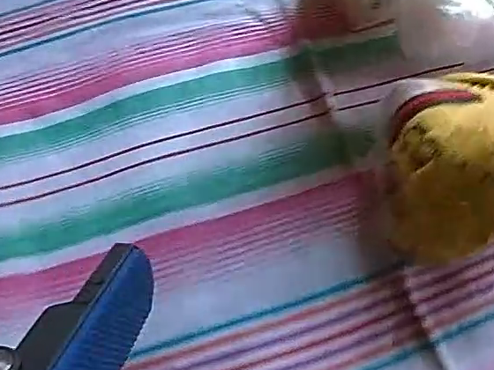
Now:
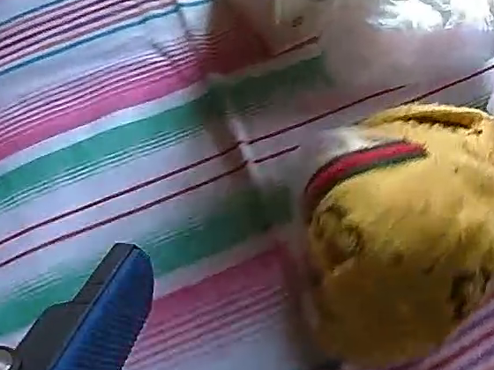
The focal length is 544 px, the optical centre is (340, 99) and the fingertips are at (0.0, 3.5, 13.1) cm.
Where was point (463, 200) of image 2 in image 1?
out of view
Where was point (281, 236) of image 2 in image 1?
[359, 167]
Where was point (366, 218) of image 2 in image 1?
[441, 134]
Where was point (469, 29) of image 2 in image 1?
out of view
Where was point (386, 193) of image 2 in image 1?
[455, 119]
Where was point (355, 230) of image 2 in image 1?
[433, 142]
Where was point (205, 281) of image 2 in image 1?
[291, 197]
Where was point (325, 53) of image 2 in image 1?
[400, 31]
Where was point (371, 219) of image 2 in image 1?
[445, 135]
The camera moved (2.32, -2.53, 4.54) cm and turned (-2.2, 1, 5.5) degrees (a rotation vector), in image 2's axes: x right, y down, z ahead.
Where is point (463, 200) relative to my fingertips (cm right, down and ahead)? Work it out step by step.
Match in image 1: out of view, so can't triangulate
Depth ≈ 12.3 cm
Right of the camera = (x − centre x) × depth ÷ focal length = (463 − 340) × 12.3 ÷ 544 = 2.8 cm
Down from the camera = (y − centre y) × depth ÷ focal length = (200 − 99) × 12.3 ÷ 544 = 2.3 cm
Offset = (right, down, depth) − fingertips = (2.8, 2.3, 12.3) − (0.0, 3.5, 13.1) = (2.8, -1.2, -0.8) cm
Is that point where the fingertips would close? maybe
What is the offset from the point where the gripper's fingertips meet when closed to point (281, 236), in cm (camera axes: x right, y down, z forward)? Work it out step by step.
Match in image 1: (359, 167)
Lens distortion: small
With the camera's turn undone = (359, 167) rotated by (2.2, -1, -5.5) degrees = (355, 144)
Disparity in y = 144 − 236 = -92 px
Pixels from centre = 144 − 99 = 45 px
Depth = (focal length × move down − pixels from centre × move ahead) ÷ disparity = (544 × (-2.53) − 45 × 4.54) ÷ (-92) = (-1376.32 − 204.3) ÷ (-92) = -1580.62 ÷ (-92) = 17.2 cm
Right of the camera = (x − centre x) × depth ÷ focal length = (281 − 340) × 17.2 ÷ 544 = -1.9 cm
Down from the camera = (y − centre y) × depth ÷ focal length = (236 − 99) × 17.2 ÷ 544 = 4.3 cm
Offset = (right, down, depth) − fingertips = (-1.9, 4.3, 17.2) − (0.0, 3.5, 13.1) = (-1.9, 0.8, 4.1) cm
Is that point where the fingertips would close? no
